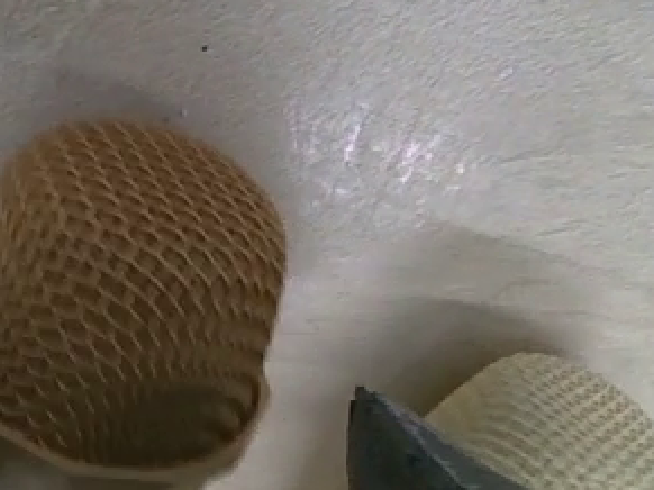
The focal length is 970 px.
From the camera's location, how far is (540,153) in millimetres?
167

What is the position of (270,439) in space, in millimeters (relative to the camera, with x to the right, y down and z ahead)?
(-12, 38, 190)

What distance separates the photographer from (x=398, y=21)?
149 millimetres

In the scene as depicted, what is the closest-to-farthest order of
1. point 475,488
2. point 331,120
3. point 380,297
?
point 475,488 < point 331,120 < point 380,297

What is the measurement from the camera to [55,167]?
13.2cm

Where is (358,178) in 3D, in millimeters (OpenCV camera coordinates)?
(4, -11, 162)

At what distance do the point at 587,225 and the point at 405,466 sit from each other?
77 mm

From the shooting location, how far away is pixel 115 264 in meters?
0.126

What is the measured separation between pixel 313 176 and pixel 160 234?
0.037 m

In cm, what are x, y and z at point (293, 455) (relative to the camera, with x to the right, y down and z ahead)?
(-0.7, 4.2, 19.3)

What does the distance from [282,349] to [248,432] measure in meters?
0.041

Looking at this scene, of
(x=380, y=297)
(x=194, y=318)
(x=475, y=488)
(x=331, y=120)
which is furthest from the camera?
(x=380, y=297)

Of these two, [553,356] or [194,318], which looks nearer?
[194,318]

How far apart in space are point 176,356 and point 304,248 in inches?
1.75

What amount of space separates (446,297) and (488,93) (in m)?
0.039

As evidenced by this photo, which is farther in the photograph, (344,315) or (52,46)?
(344,315)

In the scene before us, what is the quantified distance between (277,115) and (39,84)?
3.7cm

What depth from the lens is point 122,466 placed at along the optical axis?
0.125m

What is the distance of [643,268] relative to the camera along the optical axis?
0.610 ft

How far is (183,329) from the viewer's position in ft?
0.421

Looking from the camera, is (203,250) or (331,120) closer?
(203,250)

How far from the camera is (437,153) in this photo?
0.163m

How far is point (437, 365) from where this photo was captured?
0.616ft
